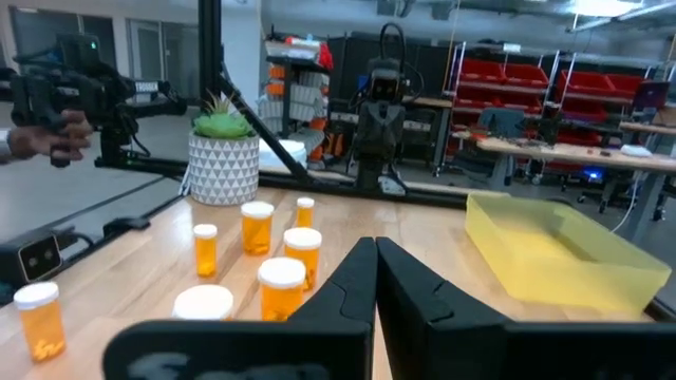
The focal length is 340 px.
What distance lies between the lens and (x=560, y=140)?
11.077 feet

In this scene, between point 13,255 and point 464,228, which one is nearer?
point 13,255

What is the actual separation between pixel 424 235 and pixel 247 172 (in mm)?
343

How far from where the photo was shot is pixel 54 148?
1.962 feet

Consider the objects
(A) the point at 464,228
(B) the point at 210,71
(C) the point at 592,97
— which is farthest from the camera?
(C) the point at 592,97

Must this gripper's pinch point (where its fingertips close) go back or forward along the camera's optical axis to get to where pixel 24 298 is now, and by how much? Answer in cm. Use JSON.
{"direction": "forward", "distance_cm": 15.4}

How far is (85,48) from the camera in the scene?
66.6cm

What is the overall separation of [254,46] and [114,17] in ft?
7.232

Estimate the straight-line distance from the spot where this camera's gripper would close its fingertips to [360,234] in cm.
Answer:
47.6

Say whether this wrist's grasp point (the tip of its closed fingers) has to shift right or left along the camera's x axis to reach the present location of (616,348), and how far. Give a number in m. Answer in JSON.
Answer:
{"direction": "right", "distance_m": 0.018}

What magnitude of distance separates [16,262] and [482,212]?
60.2cm

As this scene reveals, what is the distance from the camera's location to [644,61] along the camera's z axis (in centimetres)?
414.0

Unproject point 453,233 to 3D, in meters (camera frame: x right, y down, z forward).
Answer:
(0.209, 0.078, 0.623)

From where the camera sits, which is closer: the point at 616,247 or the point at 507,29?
the point at 616,247

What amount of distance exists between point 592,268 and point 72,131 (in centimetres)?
83.2

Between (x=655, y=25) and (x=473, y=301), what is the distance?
19.529 feet

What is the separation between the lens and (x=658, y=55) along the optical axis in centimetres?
411.7

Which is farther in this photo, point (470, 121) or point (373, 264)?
point (470, 121)

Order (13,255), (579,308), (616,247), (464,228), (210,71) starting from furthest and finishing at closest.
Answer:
(210,71), (464,228), (616,247), (579,308), (13,255)

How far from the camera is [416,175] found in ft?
12.858

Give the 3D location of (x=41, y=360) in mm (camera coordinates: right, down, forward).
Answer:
(-247, 141, 282)

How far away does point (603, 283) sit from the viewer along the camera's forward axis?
1.352 feet

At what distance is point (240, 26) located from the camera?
3598 millimetres

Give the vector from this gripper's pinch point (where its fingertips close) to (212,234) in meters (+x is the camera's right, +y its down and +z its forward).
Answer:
(-0.161, 0.033, 0.297)

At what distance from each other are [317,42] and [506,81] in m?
2.463

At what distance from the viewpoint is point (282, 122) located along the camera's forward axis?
2789 millimetres

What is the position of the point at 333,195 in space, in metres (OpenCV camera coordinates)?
(-0.013, 0.010, 0.764)
